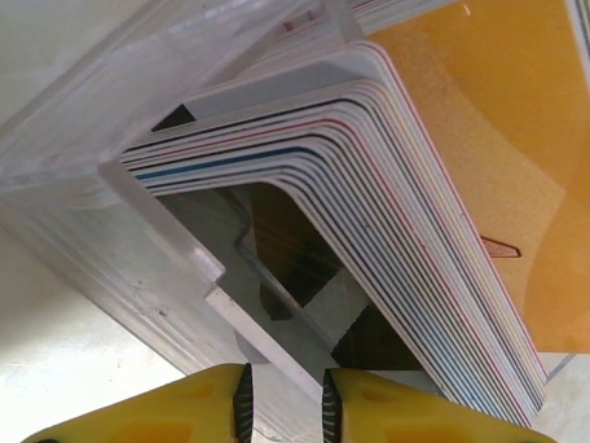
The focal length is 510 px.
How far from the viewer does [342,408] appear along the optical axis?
7.6 cm

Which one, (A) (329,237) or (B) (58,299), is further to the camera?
(B) (58,299)

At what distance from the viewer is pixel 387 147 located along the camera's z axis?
0.063m

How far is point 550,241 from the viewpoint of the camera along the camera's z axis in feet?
0.287

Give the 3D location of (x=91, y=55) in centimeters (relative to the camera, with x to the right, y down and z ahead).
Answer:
(-3.8, -3.1, 9.3)

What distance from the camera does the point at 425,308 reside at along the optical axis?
0.075m

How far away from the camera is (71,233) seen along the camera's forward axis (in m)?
0.085

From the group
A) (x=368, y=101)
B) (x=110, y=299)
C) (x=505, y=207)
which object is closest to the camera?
(x=368, y=101)

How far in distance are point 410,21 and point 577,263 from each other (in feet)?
0.176

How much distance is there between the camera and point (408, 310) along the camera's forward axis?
0.239ft

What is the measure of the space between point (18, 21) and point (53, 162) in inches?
1.37

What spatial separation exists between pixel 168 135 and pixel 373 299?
0.040 metres

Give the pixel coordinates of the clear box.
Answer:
(139,83)

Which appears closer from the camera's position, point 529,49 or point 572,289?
point 529,49

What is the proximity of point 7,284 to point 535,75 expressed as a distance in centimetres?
9.6

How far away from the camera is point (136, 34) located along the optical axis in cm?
9.4

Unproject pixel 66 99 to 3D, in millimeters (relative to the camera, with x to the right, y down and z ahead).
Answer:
(-41, -22, 89)

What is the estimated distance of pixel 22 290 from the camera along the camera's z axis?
98mm
